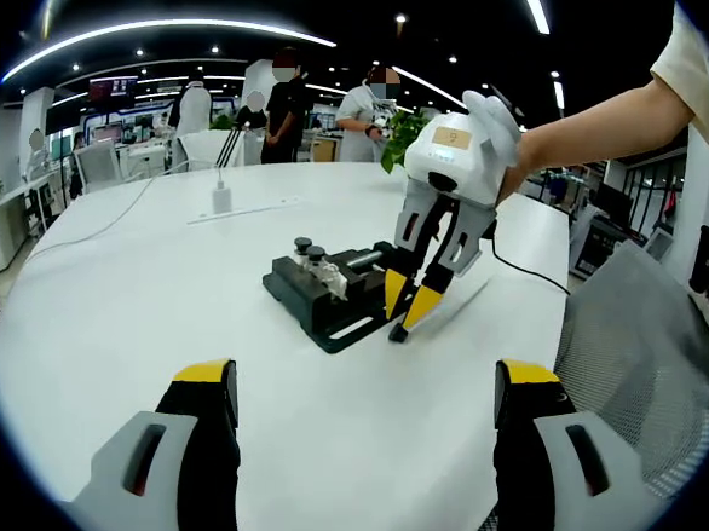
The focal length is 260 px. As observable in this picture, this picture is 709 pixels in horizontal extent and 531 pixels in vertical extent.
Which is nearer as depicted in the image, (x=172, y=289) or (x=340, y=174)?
(x=172, y=289)

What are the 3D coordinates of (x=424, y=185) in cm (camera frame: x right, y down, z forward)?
(6.2, -7.1, 21.6)

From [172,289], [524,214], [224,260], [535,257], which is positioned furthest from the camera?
[524,214]

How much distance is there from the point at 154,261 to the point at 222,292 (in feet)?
0.485

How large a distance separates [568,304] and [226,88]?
6616 mm

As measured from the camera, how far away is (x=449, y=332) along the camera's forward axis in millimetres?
262

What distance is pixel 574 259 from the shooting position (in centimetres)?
212.4

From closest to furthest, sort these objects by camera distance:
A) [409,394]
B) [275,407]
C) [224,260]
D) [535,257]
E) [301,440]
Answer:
[301,440], [275,407], [409,394], [224,260], [535,257]

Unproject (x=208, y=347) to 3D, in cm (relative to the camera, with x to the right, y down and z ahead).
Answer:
(-13.2, 7.5, 19.7)

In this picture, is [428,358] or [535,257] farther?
[535,257]

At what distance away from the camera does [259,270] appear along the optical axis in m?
0.322

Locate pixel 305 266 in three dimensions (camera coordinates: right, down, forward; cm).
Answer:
(-5.0, 0.1, 25.7)

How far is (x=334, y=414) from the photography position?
0.166m

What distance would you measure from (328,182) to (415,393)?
790 mm

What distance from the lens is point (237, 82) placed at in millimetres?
4316

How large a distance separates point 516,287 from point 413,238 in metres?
0.269

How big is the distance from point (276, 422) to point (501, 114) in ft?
0.839

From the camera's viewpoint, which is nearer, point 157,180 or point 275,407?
point 275,407

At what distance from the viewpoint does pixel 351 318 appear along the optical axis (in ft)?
0.845

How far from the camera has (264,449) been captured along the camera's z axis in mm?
131

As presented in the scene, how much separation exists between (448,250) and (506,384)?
13.9cm

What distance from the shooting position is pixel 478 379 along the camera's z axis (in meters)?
0.204

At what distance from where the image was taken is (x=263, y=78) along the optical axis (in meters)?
3.867
